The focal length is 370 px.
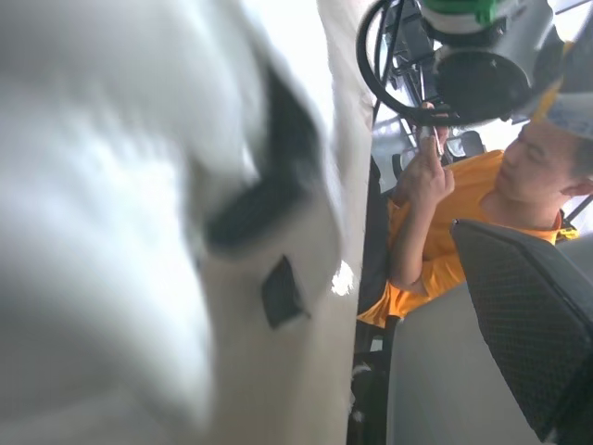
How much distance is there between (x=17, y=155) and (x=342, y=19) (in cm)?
27.8

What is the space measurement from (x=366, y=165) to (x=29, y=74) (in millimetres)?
210

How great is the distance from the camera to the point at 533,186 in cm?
77.1

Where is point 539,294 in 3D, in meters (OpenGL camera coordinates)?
(0.044, -0.013, -0.065)

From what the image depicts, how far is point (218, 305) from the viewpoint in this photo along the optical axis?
113 millimetres

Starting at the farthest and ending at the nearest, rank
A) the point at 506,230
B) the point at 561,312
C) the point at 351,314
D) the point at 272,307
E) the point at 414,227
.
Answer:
the point at 414,227, the point at 351,314, the point at 272,307, the point at 506,230, the point at 561,312

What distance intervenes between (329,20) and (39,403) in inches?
10.90

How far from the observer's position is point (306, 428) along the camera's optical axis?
5.22 inches

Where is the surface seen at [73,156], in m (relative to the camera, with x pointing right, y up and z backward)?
(-0.054, 0.015, -0.086)

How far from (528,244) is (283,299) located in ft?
0.290

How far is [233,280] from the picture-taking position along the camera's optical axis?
0.397 ft

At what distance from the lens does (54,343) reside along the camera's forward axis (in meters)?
0.073

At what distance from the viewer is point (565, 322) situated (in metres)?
0.060

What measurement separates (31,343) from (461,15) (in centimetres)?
24.6

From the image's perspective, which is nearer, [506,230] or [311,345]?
[506,230]

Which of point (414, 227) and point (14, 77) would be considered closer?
point (14, 77)

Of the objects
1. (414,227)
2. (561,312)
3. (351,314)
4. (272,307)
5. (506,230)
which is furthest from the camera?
(414,227)

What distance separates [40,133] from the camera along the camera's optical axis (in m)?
0.082

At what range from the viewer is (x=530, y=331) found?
0.068 metres

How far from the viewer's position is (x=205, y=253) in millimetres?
114

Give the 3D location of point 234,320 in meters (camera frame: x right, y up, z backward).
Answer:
(-0.021, -0.032, -0.117)

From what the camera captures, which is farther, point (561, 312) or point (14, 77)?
point (14, 77)

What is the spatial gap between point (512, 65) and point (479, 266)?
0.194m
